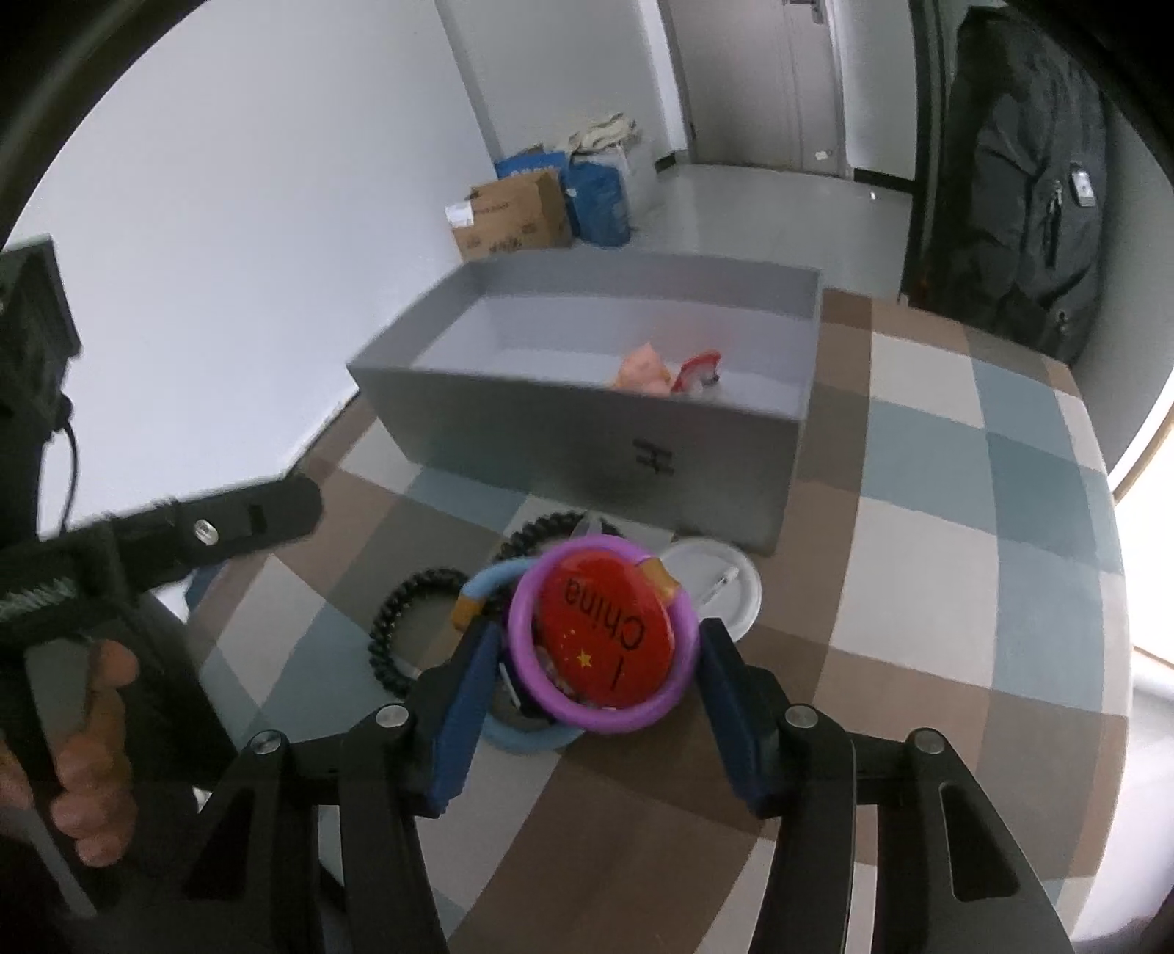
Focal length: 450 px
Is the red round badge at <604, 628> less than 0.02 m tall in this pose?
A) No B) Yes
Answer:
A
